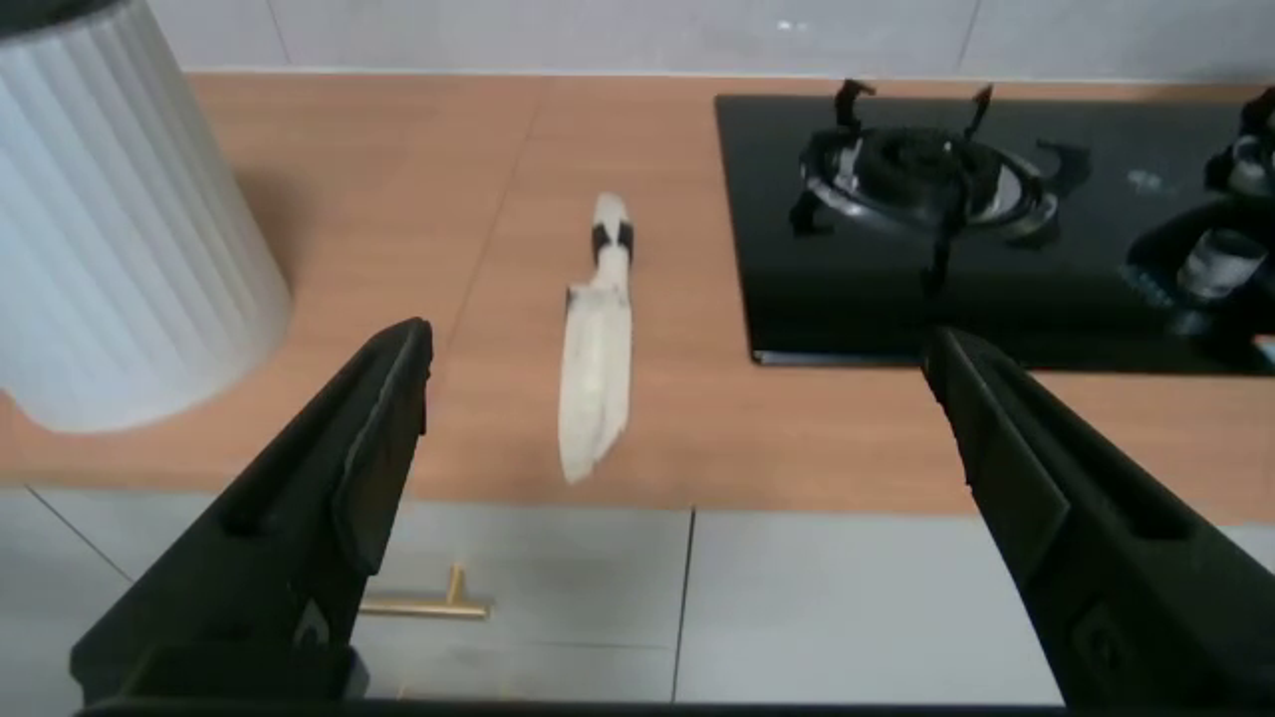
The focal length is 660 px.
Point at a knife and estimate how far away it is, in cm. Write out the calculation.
Location: (596, 341)
Opposite edges: (564, 336), (632, 340)
Apparent size = √((632 − 564)² + (340 − 336)²) = 68 px
Physical size ≈ 3.9 cm
Distance = focal length × physical size ÷ apparent size = 660 × 3.9 ÷ 68 = 37.9 cm
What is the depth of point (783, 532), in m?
0.381
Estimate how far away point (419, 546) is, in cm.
41.8
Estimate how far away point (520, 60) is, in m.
0.764
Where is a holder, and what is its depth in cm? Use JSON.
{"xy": [120, 220], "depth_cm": 31.0}
